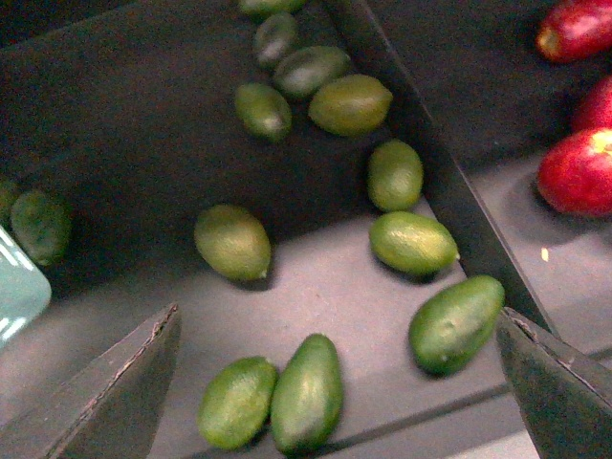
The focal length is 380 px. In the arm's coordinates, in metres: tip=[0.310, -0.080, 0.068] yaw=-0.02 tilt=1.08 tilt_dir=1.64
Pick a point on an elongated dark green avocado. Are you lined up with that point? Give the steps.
Elongated dark green avocado: at (307, 393)
Where the gripper would land if lowered straight down: (364, 420)
Gap right in the image ≈ -0.040 m
Gap up in the image ≈ 0.014 m
Image right, in the arm's axes = (cos(yaw), sin(yaw)) = (cos(-0.02), sin(-0.02)) = (1.000, -0.020)
Image up, in the arm's axes = (-sin(yaw), cos(yaw)) = (0.020, 1.000)
Move = gap right × image right + gap up × image up = -0.040 × (1.000, -0.020) + 0.014 × (0.020, 1.000) = (-0.040, 0.015) m
Target = tip + move = (0.310, -0.080) + (-0.040, 0.015) = (0.270, -0.065) m
Distance to move = √((-0.040)² + 0.015²) = 0.043 m
Lined up (within 0.02 m)? 0.043 ≥ 0.02, so no
